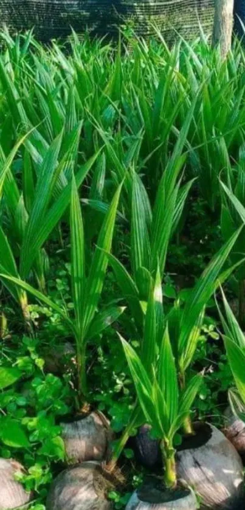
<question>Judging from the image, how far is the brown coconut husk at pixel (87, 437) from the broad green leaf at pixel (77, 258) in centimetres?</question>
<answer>57 centimeters</answer>
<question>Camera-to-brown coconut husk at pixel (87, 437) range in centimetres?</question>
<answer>349 centimeters</answer>
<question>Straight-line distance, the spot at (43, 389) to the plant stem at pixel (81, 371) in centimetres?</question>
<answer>14 centimeters</answer>
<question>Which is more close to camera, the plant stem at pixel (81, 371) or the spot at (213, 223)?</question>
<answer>the plant stem at pixel (81, 371)</answer>
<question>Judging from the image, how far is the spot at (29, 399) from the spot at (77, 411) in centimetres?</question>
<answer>16 centimeters</answer>
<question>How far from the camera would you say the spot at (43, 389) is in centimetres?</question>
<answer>355 centimeters</answer>
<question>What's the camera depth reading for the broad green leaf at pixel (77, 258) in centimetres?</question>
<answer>346 centimeters</answer>
